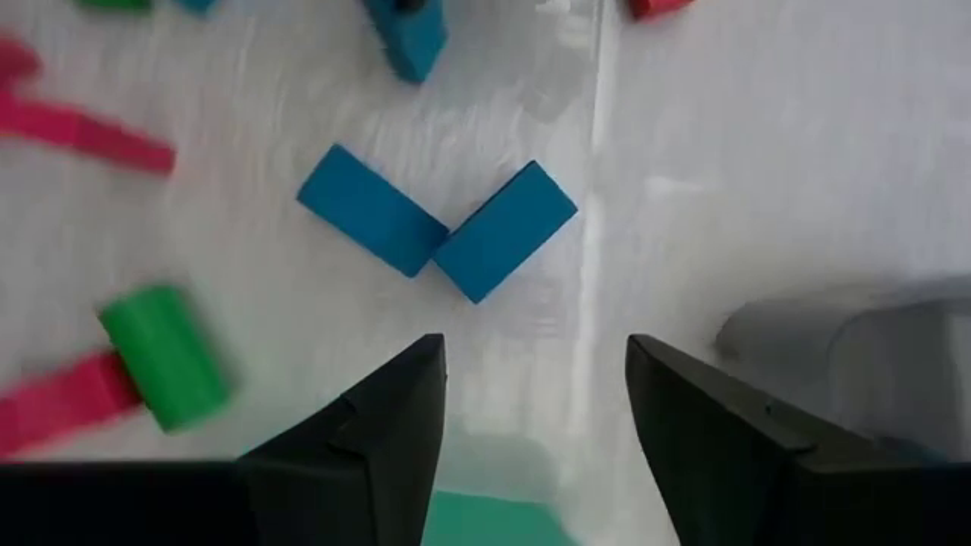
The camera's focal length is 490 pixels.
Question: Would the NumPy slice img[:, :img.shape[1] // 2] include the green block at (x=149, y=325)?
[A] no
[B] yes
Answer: B

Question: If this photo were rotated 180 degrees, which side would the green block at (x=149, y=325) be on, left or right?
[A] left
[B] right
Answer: B

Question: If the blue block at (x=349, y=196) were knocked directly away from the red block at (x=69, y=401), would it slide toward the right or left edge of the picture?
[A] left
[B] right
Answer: B

